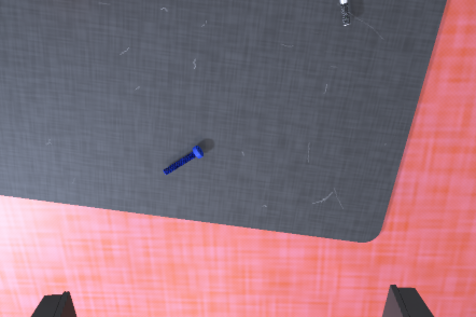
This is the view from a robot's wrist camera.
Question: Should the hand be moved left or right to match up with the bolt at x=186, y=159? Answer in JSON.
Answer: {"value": "left"}

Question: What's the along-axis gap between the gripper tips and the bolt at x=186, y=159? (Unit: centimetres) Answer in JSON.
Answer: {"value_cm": 19.7}

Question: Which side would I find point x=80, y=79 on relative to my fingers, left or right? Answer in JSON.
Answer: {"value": "left"}

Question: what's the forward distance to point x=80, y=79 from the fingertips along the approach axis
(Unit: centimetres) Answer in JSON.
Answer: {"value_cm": 21.9}

